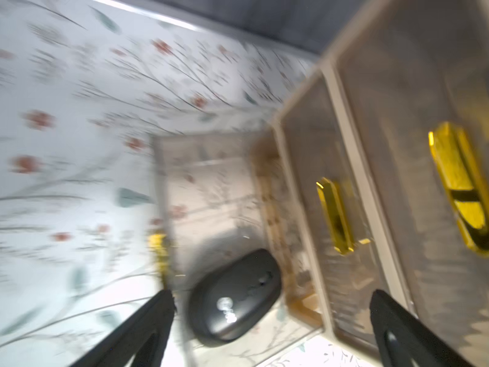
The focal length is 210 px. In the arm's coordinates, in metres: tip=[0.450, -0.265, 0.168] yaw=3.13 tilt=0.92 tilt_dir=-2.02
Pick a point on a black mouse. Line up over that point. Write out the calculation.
Black mouse: at (235, 294)
Where the gripper would land: (208, 278)
Offset right in the picture ~ 0.023 m
Offset up in the picture ~ -0.014 m
Picture right, in the arm's axes = (cos(yaw), sin(yaw)) = (cos(3.13), sin(3.13)) = (-1.000, 0.012)
Picture up, in the arm's axes = (-sin(yaw), cos(yaw)) = (-0.012, -1.000)
Move = offset right * picture right + offset up * picture up = 0.023 * (-1.000, 0.012) + (-0.014) * (-0.012, -1.000) = (-0.023, 0.014) m
Target = tip + move = (0.450, -0.265) + (-0.023, 0.014) = (0.427, -0.251) m
Distance to move = sqrt((-0.023)**2 + 0.014**2) = 0.027 m
Lined up to begin with (within 0.02 m)? 0.027 >= 0.02, so no
